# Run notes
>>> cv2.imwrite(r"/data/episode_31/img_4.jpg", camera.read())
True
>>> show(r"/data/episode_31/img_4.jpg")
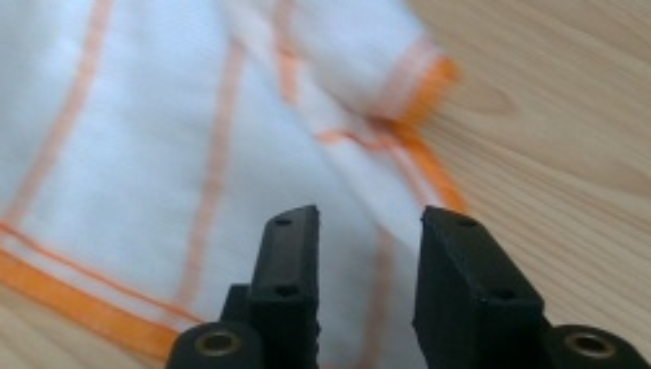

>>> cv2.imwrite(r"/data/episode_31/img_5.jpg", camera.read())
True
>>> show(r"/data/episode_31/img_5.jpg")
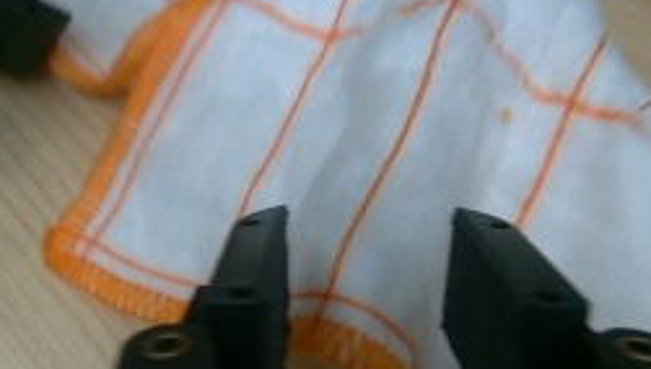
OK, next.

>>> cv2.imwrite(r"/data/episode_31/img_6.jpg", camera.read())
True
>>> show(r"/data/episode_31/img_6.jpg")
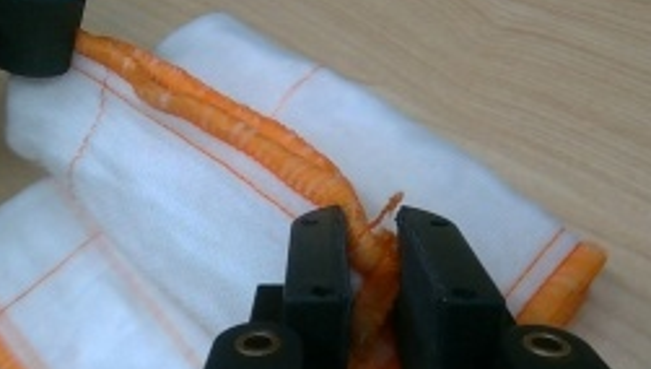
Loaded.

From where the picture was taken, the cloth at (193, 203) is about 124 millimeters away.
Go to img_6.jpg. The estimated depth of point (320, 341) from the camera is 73 millimeters.
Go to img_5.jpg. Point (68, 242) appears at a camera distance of 143 millimeters.
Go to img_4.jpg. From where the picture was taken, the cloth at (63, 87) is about 159 millimeters away.
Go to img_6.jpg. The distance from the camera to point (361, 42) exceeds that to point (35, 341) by 66 millimeters.
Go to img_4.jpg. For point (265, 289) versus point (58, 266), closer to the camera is point (265, 289).
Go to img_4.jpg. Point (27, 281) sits 129 millimeters from the camera.
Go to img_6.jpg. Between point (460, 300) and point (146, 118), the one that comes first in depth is point (460, 300).
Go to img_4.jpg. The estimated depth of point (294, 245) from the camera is 88 millimeters.
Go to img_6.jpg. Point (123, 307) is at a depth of 149 millimeters.
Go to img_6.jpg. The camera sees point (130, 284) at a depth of 152 millimeters.
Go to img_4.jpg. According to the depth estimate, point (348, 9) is 167 millimeters from the camera.
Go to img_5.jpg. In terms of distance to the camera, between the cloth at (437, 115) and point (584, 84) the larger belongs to point (584, 84).
